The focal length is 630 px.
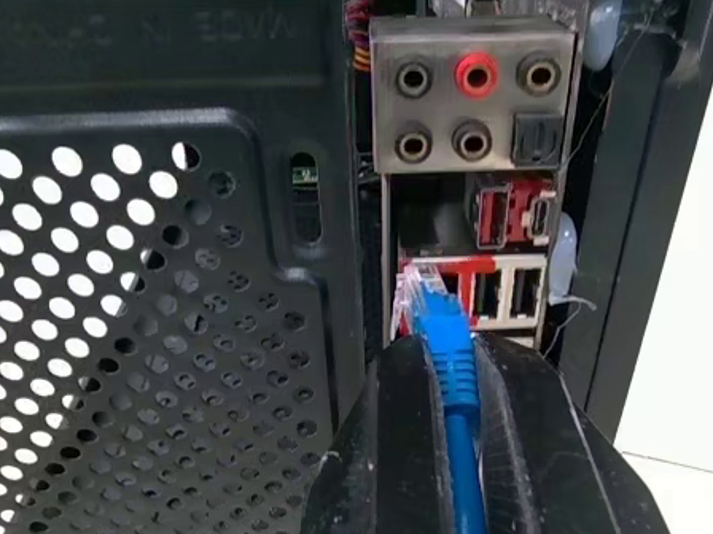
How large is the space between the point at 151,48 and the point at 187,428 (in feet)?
0.29

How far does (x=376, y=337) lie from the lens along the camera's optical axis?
0.15m

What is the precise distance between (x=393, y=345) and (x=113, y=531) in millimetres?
124

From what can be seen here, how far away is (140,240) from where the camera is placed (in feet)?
0.41

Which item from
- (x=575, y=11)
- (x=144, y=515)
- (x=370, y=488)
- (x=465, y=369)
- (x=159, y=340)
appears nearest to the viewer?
(x=370, y=488)

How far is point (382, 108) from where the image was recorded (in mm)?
120

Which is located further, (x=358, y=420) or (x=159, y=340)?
(x=159, y=340)

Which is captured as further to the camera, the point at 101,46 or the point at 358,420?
the point at 101,46

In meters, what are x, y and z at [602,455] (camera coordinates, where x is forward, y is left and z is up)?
(0.064, -0.026, -0.020)

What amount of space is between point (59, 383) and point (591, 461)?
122mm

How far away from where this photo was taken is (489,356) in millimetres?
82

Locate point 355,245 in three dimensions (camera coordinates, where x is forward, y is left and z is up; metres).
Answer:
(0.131, 0.000, 0.004)

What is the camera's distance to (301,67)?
11.3cm

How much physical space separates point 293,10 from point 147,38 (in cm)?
2.5

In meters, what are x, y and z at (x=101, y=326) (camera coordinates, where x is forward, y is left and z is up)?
(0.137, 0.054, -0.013)

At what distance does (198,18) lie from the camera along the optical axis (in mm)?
107

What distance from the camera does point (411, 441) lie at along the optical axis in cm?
6.8

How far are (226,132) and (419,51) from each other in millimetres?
38

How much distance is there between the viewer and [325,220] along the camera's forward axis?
0.418 ft

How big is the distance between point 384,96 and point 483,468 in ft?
0.23

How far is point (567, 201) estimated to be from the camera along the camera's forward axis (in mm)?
132

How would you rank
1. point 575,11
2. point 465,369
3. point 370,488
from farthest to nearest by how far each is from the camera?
point 575,11
point 465,369
point 370,488

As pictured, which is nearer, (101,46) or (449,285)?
(101,46)
